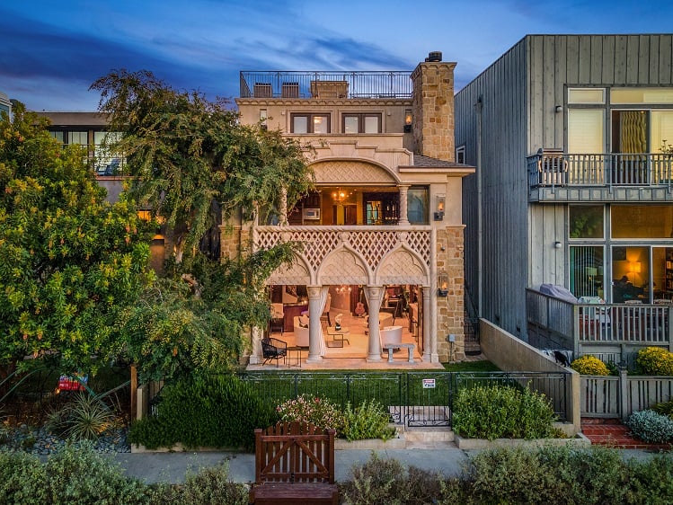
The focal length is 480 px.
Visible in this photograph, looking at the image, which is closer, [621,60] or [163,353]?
[163,353]

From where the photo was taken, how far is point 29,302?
8948mm

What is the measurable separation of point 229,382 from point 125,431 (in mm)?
2789

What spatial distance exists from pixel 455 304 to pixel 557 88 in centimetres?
782

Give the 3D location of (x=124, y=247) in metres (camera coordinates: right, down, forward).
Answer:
(-4.49, -0.10, 10.11)

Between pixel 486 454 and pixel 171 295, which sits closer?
pixel 486 454

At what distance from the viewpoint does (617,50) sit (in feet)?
50.5

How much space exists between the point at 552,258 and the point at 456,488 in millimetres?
9981

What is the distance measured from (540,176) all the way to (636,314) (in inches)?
192

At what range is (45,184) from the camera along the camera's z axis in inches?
405

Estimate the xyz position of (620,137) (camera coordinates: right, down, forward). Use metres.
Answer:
(9.19, -3.71, 15.49)

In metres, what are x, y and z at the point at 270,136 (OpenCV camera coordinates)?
(-1.99, -3.53, 14.49)

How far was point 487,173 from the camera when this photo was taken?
19.2m

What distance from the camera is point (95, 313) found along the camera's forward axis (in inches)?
375

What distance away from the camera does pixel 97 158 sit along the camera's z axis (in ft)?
44.2

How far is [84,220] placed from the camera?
379 inches

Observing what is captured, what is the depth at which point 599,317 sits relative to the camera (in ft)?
41.0

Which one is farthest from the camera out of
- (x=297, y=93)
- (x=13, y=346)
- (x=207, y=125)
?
(x=297, y=93)

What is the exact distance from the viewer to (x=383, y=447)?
9.95m

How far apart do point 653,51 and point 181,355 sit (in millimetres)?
16899

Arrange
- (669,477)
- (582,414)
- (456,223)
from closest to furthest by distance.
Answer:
(669,477)
(582,414)
(456,223)

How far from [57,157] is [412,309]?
533 inches

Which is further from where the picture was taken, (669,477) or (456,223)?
(456,223)
